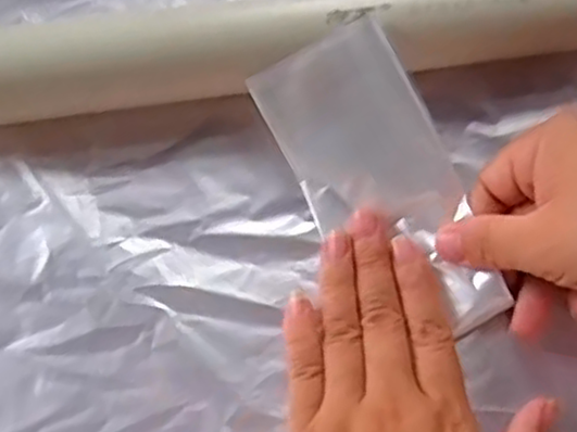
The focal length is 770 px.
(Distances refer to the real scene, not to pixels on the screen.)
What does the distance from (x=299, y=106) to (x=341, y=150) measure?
0.081 ft

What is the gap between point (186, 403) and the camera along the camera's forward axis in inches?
12.06

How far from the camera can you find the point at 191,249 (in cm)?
32.2

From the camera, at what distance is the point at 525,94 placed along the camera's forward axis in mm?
328

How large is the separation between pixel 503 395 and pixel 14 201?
21.1 cm

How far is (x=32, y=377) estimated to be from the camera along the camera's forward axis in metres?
0.31

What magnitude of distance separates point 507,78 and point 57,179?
197 mm

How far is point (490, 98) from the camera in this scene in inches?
12.91

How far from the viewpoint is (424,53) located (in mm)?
308

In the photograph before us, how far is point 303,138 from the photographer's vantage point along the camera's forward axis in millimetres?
312

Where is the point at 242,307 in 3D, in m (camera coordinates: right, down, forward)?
(-0.018, 0.036, 0.315)

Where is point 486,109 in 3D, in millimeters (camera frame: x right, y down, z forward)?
(86, -47, 328)

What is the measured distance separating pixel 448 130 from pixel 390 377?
0.11 metres

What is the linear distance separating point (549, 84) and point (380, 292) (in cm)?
11.9

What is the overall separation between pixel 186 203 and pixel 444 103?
119mm

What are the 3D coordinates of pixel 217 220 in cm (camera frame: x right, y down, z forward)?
(-2.9, 0.2, 32.5)

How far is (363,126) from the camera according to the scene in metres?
0.31

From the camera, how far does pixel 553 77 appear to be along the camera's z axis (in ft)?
1.07
